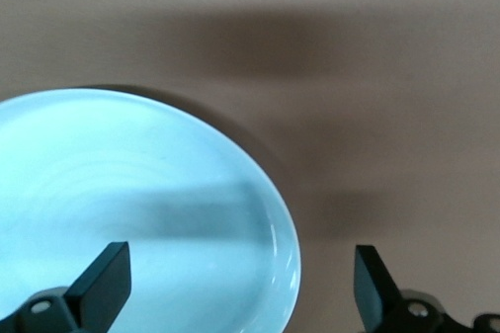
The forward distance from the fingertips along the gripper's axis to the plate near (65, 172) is 3.1 cm.
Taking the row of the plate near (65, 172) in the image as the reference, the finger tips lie below it.
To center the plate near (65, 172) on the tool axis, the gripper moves 9.2 cm left and 2.8 cm up.
